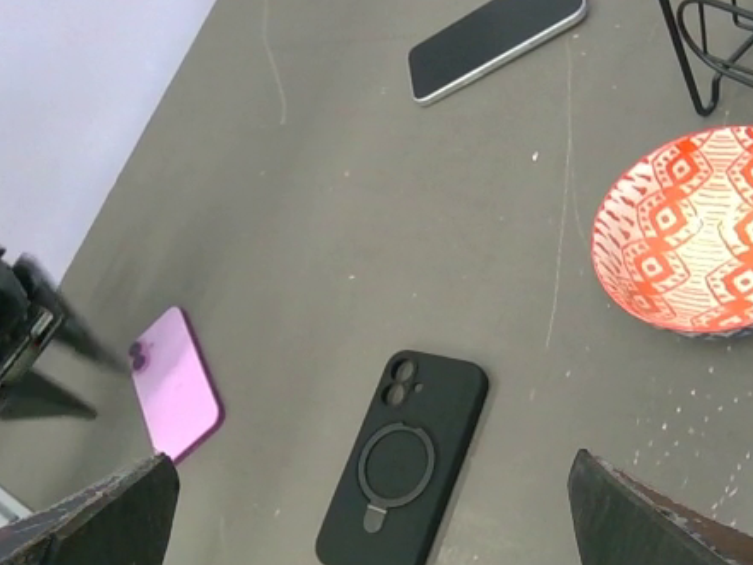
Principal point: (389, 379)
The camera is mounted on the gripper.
Output the position of the purple phone minus the position of the fingertips, along camera axes x right, y down, z forward, in cm.
(-16.7, 0.4, 40.2)
